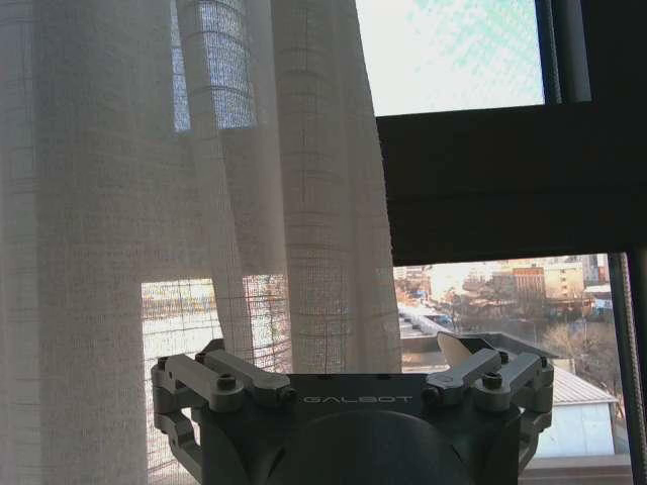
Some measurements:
Please give distance of point (267, 386) from point (401, 177). Give it in millimetres.

About 238mm.

depth check: point (401, 177) vs point (267, 386), which is farther

Point (401, 177) is the farther one.

Along the viewing direction, how far away is point (578, 123)? Give it in millimetres.

It's 329mm away.

Measure point (537, 151) to point (484, 213), straight line. Give it in millimetres.

Estimated: 67mm.

depth from camera for point (505, 122)
Give it in millimetres.

It's 328mm away.

How far from the camera would you say point (484, 213) is? Give it in millimetres.

331mm, roughly.

Camera-to-point (418, 170) range? Give it in millimetres.

Approximately 328mm.

